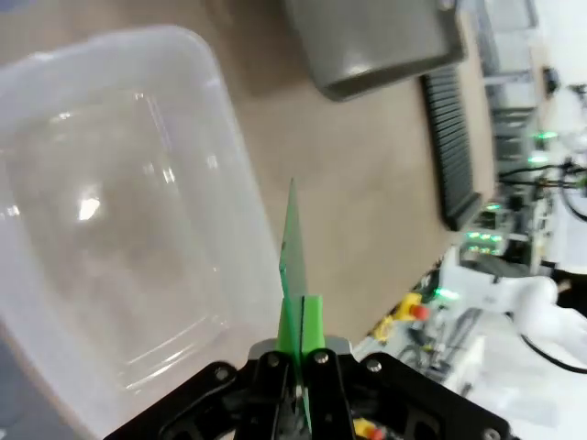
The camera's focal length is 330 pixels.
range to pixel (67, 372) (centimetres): 26.0
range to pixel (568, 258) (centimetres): 191.2
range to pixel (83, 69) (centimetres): 23.9
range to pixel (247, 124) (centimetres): 36.7
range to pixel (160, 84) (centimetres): 29.3
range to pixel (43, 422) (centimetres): 23.7
